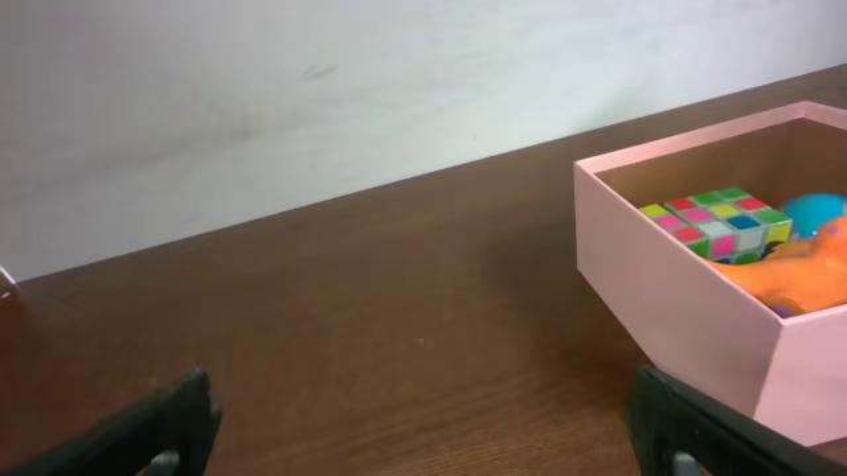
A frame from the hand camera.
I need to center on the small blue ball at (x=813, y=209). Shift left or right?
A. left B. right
B
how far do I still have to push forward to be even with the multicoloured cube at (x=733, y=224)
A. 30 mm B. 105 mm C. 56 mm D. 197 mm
D
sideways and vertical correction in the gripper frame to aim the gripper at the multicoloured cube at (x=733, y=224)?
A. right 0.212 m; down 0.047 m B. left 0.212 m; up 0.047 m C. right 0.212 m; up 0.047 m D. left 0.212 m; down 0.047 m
A
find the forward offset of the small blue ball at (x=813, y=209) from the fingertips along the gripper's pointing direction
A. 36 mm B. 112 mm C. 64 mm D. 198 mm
D
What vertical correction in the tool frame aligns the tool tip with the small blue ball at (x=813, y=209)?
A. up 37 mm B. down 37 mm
B
